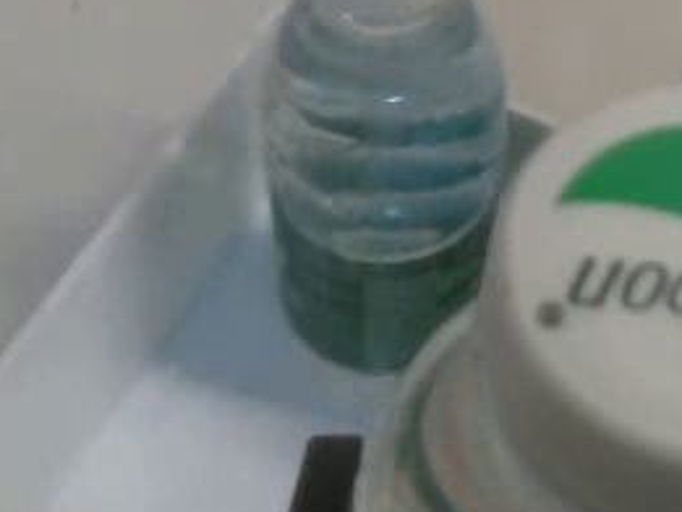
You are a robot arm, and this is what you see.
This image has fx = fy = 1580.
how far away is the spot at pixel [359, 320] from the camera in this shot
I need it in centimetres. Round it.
42 centimetres
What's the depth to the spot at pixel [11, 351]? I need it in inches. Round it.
16 inches
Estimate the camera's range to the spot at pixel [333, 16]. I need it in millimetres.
351 millimetres
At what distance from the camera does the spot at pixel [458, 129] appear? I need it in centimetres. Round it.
38 centimetres
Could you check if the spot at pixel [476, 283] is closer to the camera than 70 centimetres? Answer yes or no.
yes
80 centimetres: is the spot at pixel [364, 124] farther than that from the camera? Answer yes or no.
no
